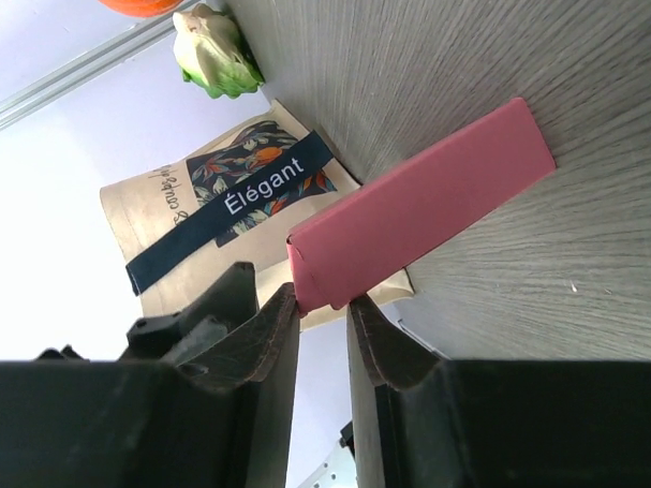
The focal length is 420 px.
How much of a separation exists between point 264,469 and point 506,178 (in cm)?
10.1

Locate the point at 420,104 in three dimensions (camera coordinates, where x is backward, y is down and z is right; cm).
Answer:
(-18.7, -6.2, 4.3)

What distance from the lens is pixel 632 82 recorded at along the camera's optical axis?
0.087 meters

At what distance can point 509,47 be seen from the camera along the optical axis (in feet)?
0.375

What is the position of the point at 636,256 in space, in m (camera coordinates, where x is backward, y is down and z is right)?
(-0.115, 0.004, 0.087)

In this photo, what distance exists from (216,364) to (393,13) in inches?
5.86

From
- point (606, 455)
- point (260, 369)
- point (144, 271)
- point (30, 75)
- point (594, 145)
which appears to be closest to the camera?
point (606, 455)

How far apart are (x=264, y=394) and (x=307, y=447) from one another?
80.9 centimetres

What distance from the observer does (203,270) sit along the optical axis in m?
0.415

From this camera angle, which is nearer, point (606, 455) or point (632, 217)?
point (606, 455)

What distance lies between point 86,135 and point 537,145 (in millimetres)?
851

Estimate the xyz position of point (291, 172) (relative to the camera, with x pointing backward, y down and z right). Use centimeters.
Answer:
(-42.1, -7.2, -3.4)

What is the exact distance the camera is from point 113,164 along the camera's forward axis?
2.574 feet

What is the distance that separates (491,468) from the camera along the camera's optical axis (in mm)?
30

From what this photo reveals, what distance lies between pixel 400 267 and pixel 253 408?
0.250 feet

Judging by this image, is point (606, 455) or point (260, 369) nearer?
point (606, 455)

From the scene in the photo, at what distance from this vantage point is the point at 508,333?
0.252m

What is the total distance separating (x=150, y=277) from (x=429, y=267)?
0.277 meters

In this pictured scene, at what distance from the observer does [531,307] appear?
0.655ft

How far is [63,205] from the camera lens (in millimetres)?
779

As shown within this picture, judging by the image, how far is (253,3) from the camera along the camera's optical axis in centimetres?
38.9

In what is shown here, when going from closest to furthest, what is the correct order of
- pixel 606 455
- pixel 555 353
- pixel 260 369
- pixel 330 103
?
pixel 606 455, pixel 260 369, pixel 555 353, pixel 330 103

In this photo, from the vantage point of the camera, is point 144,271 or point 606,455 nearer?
point 606,455
